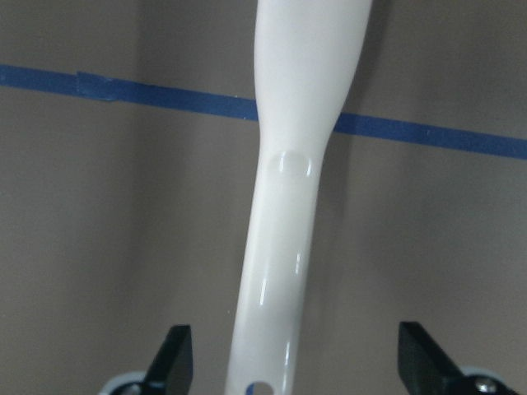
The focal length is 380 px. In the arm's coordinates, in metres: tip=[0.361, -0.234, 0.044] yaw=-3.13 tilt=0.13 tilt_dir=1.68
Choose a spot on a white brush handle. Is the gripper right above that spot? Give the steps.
White brush handle: at (308, 44)
Spot straight below the gripper: (294, 337)
Offset right in the image ≈ 0.004 m
Offset up in the image ≈ 0.114 m
Image right, in the arm's axes = (cos(yaw), sin(yaw)) = (cos(-3.13), sin(-3.13)) = (-1.000, -0.012)
Image up, in the arm's axes = (-sin(yaw), cos(yaw)) = (0.012, -1.000)
Move = offset right * image right + offset up * image up = 0.004 * (-1.000, -0.012) + 0.114 * (0.012, -1.000) = (-0.003, -0.114) m
Goal = tip + move = (0.361, -0.234) + (-0.003, -0.114) = (0.358, -0.348) m
Distance to move = sqrt((-0.003)^2 + (-0.114)^2) = 0.114 m
Lined up (within 0.02 m)? 0.114 >= 0.02, so no
